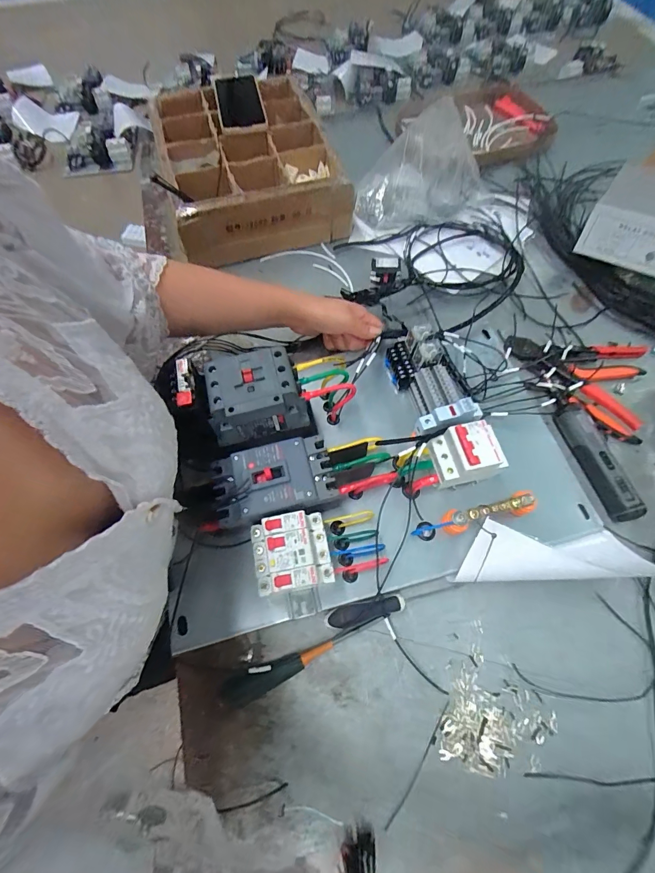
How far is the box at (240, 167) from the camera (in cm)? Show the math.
Edge pixels: (176, 224), (353, 184)
True size parallel to the image plane ≈ 31.4 cm
Size in the image = √((353 − 176)² + (224 − 184)²) = 181 px
Focal length ≈ 370 px
Distance = focal length × true size / size in the image = 370 × 31.4 / 181 = 64.2 cm
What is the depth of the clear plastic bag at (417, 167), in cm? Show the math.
Edge pixels: (353, 216), (479, 170)
True size parallel to the image plane ≈ 23.2 cm
Size in the image = √((479 − 353)² + (216 − 170)²) = 134 px
Distance = focal length × true size / size in the image = 370 × 23.2 / 134 = 64.1 cm
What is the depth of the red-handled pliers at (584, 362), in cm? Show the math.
Edge pixels: (504, 345), (645, 355)
True size parallel to the image plane ≈ 20.7 cm
Size in the image = √((645 − 504)² + (355 − 345)²) = 141 px
Distance = focal length × true size / size in the image = 370 × 20.7 / 141 = 54.3 cm
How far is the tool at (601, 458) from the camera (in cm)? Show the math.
Edge pixels: (562, 406), (633, 520)
True size parallel to the image plane ≈ 16.9 cm
Size in the image = √((633 − 562)² + (520 − 406)²) = 134 px
Distance = focal length × true size / size in the image = 370 × 16.9 / 134 = 46.7 cm
